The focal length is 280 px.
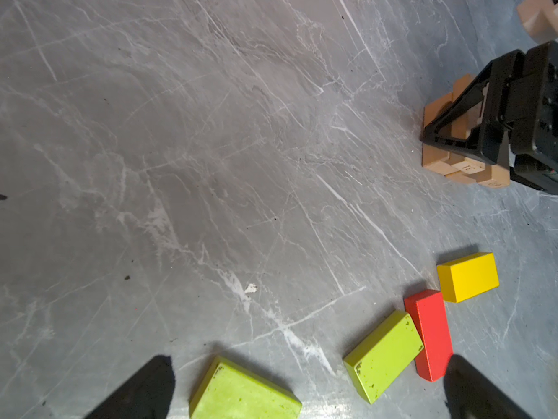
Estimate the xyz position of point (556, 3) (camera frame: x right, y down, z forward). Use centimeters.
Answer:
(19.5, -13.5, 17.8)

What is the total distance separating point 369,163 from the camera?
0.232 meters

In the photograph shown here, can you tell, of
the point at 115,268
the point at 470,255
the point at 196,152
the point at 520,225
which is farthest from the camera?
the point at 520,225

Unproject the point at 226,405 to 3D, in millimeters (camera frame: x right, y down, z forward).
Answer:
(-29, 103, 163)

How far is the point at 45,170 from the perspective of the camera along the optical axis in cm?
16.5

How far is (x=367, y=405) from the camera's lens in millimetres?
206

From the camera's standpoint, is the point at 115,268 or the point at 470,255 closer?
the point at 115,268

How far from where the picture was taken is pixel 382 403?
0.687 feet

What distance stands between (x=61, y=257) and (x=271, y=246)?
0.114 m

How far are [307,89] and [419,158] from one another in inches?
4.75

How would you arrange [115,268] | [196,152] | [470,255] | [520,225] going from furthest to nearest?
[520,225] → [470,255] → [196,152] → [115,268]

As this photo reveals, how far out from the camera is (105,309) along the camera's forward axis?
0.165 meters

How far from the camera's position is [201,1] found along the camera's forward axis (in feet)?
0.670

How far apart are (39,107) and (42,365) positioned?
12.6 centimetres

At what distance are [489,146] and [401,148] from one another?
0.245 feet

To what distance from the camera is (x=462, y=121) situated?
0.216m

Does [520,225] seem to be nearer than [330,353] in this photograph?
No

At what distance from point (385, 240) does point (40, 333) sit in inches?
8.78

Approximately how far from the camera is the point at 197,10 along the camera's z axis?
203mm

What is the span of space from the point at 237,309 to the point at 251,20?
0.637ft

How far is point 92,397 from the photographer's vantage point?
0.159 metres

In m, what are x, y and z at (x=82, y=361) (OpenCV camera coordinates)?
(-0.101, 0.074, 0.160)

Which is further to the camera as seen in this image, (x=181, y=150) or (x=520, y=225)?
(x=520, y=225)
